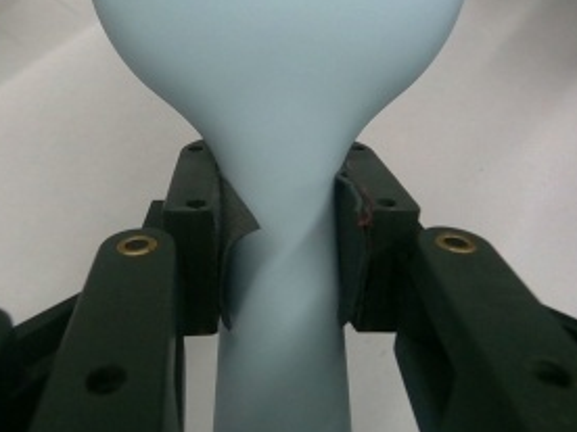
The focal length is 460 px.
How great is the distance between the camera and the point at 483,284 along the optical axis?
0.234 feet

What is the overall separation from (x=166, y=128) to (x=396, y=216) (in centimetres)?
13.5

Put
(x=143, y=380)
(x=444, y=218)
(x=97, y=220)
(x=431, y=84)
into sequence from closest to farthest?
(x=143, y=380), (x=97, y=220), (x=444, y=218), (x=431, y=84)

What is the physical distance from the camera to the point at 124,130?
187mm

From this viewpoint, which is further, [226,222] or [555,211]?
[555,211]

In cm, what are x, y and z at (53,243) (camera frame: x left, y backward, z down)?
(8.8, -16.2, 1.0)

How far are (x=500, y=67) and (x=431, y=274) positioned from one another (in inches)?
7.93

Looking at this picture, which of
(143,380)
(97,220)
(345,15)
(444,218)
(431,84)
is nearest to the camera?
(143,380)

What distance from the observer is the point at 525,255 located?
19.0cm

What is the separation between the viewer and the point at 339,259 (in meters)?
0.10

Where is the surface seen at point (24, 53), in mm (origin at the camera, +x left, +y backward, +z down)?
(122, -197, -75)

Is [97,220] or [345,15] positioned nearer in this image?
[345,15]

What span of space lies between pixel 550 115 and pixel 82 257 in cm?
22.0

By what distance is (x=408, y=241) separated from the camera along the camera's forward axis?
84 millimetres

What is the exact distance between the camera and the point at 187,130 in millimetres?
192

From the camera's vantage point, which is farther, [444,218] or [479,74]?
[479,74]

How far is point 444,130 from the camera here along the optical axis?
8.36 inches

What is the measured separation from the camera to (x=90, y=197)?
0.563 ft

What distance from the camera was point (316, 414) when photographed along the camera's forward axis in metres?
0.08

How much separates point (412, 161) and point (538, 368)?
15.3cm

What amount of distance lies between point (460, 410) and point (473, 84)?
0.658ft

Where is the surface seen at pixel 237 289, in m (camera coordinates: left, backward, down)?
(0.011, -0.093, 0.015)

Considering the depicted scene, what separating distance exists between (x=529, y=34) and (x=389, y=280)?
227 mm
